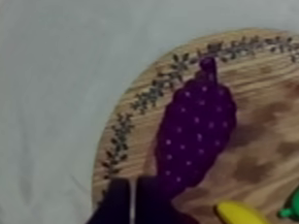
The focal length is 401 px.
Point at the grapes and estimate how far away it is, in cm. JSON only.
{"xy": [197, 130], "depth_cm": 35.6}
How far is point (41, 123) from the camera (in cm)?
45.6
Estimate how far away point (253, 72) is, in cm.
40.1
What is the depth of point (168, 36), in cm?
44.3
